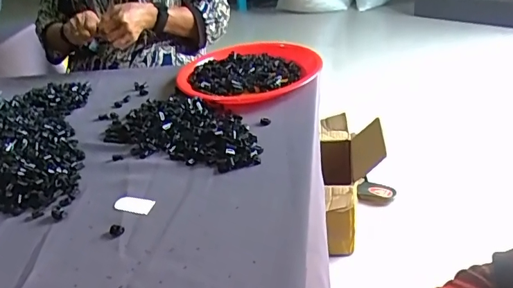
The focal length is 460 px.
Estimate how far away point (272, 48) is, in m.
0.838
